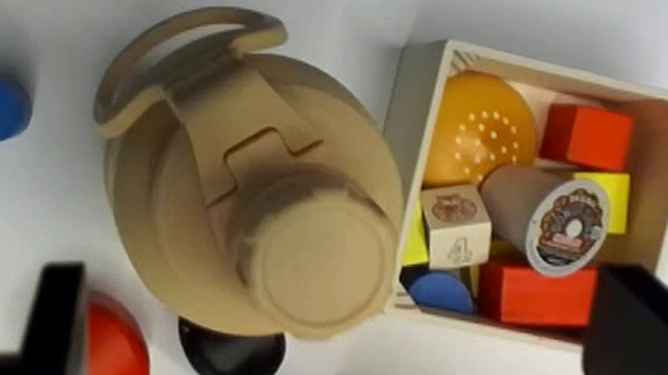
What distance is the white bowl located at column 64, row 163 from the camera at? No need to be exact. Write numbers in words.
Can't see any white bowl.
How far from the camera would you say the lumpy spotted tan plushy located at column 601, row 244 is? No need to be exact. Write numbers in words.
Not visible.
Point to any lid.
column 325, row 256
